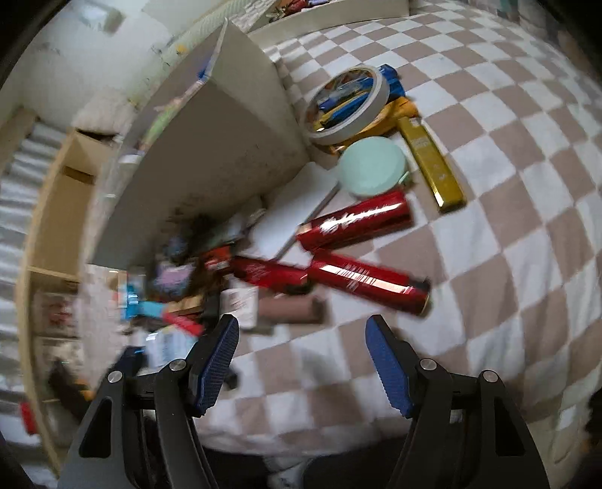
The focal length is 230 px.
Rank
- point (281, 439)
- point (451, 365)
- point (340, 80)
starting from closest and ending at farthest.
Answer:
point (451, 365) < point (281, 439) < point (340, 80)

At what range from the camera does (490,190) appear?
0.12 meters

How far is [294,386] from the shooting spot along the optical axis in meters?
0.17

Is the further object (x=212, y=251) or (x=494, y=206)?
(x=212, y=251)

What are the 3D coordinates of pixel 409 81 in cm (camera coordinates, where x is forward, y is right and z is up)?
(17.3, 11.3, 18.9)

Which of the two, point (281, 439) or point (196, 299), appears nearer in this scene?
point (281, 439)

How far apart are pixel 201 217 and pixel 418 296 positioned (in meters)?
0.21

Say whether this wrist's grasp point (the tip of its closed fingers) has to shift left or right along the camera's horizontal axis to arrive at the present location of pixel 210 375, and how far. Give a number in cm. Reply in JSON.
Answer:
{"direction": "left", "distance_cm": 3.5}

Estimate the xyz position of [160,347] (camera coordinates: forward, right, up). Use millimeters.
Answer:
(221, -168, -103)

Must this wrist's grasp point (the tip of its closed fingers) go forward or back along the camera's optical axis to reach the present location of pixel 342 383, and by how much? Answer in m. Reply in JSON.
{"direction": "forward", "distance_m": 0.024}

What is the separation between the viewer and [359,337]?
15.5 centimetres

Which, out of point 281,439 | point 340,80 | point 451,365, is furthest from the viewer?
point 340,80

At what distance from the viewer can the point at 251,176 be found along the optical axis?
192mm

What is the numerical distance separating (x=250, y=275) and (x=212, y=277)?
1.93 inches

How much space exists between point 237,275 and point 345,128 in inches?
6.46

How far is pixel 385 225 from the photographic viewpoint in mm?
154

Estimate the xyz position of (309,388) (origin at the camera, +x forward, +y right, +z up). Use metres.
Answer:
(0.163, 0.005, -0.103)

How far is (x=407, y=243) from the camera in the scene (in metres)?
0.15

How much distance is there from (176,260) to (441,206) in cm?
25.0

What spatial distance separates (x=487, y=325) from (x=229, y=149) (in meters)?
0.22

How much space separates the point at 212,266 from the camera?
0.23m

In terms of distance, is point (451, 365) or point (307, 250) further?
point (307, 250)

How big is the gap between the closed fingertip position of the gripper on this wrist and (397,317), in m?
0.06

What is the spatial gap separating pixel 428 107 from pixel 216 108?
183 millimetres

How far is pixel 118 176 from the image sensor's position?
30.9cm

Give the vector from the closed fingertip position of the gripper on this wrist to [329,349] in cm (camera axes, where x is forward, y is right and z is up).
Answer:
(3.4, 1.8, -3.1)

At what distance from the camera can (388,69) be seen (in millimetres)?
164
